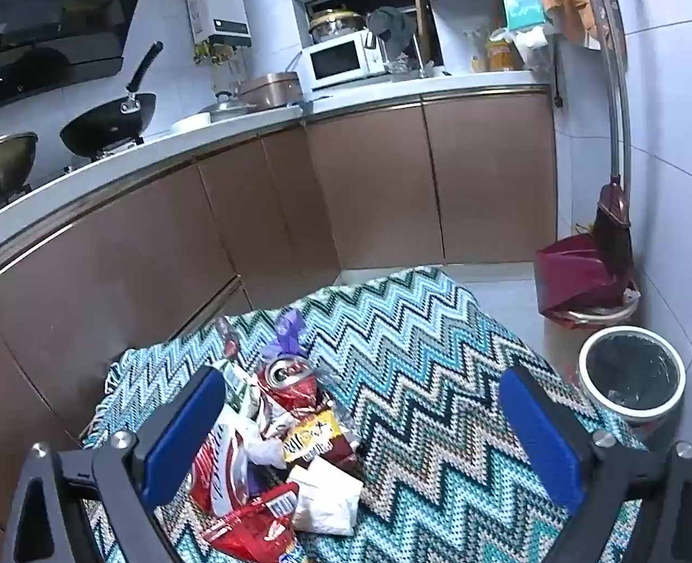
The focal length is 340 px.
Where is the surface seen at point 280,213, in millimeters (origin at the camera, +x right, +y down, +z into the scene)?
(-211, -215, 1045)

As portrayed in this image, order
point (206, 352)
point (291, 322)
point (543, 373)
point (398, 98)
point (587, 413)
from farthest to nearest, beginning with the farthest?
1. point (398, 98)
2. point (206, 352)
3. point (291, 322)
4. point (543, 373)
5. point (587, 413)

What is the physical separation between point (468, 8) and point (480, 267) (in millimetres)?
1247

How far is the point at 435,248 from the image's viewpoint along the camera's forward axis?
1291 mm

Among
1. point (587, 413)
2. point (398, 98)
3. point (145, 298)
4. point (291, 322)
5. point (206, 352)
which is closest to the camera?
point (587, 413)

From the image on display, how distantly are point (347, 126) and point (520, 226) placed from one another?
2.434 feet

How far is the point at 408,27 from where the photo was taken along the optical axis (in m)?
1.158

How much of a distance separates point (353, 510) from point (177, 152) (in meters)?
0.722

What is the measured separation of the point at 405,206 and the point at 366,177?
7.31 inches

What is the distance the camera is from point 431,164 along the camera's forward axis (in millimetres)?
1121

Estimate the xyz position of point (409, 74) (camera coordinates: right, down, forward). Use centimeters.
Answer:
(28.5, -96.3, 134.3)

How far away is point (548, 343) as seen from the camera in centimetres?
76.3

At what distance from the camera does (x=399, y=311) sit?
47.9 cm

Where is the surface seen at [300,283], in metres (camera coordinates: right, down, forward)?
(-0.158, 0.006, 1.162)

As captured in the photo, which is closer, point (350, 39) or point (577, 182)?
point (577, 182)

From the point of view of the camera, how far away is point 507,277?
4.091ft

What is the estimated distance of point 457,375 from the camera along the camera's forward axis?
0.346 metres

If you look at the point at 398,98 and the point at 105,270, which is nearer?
the point at 105,270

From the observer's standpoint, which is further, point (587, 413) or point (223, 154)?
point (223, 154)

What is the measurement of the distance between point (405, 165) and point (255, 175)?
54.1 centimetres

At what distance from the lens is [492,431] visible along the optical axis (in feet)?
0.897

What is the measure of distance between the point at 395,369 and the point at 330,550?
22.1cm

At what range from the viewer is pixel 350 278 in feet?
4.866
